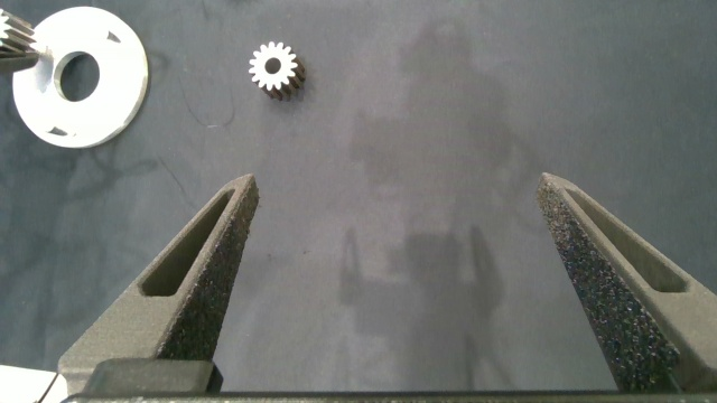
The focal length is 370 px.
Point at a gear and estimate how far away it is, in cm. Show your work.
Pixel: (277, 71)
Edges: (257, 52), (298, 88)
Size in the image = √((298 − 257)² + (88 − 52)²) = 55 px
Actual size ≈ 4.4 cm
Depth = focal length × actual size / size in the image = 370 × 4.4 / 55 = 29.6 cm
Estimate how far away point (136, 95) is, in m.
0.34
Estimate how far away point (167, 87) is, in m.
0.34
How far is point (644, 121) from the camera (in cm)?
28.8
